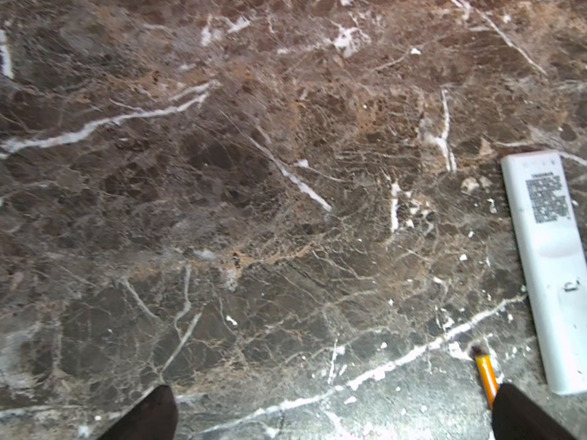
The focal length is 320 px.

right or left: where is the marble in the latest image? left
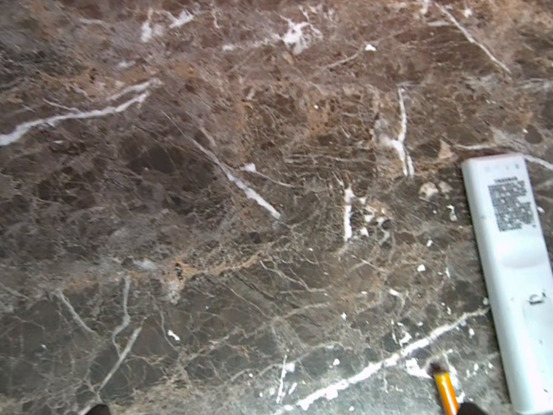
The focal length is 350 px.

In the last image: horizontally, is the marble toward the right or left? left
